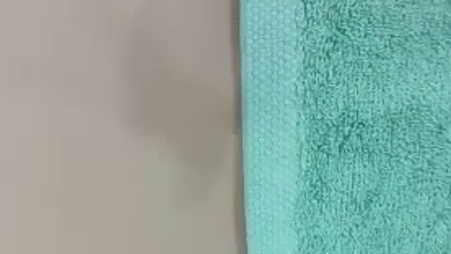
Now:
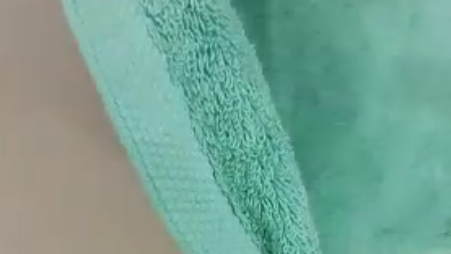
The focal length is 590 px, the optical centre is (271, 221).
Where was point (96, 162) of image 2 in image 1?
[140, 149]
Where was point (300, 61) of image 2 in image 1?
[428, 55]
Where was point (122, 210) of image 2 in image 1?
[166, 220]
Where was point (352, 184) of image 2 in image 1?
out of view
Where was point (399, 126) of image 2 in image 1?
out of view
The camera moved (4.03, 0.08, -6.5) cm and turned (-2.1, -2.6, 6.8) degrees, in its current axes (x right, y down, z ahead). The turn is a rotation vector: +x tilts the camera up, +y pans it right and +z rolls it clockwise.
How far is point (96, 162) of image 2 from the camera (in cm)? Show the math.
In image 1: (140, 149)
Lens distortion: too large to triangulate
Depth ~ 25.0 cm
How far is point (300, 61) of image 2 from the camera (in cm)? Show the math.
In image 1: (428, 55)
Lens distortion: too large to triangulate
Depth ~ 24.5 cm
